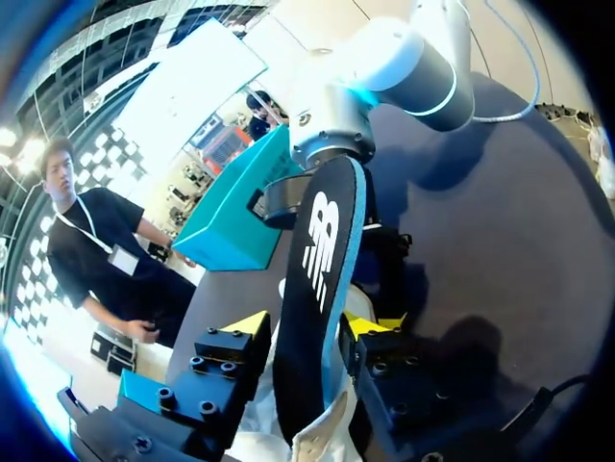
Operator: Depth order question: does point (315, 209) come after point (227, 334) going away from the camera? True or false?
Robot: true
Operator: Depth to point (307, 247), please. Answer in meters.
Robot: 0.115 m from the camera.
Operator: Give me the range from the camera to point (314, 349). Answer in meters.
Robot: Looks like 0.089 m.
Operator: Camera-to-point (235, 354) range in meters?
Robot: 0.069 m from the camera.
Operator: So how far away from us is point (335, 409) in this picture in meters?
Robot: 0.087 m.
Operator: How far away from the viewer does point (466, 187) sit in meters?
Robot: I'd estimate 0.210 m.
Operator: How far are point (315, 209) and point (235, 354) from each other in meters?
Robot: They're about 0.086 m apart.
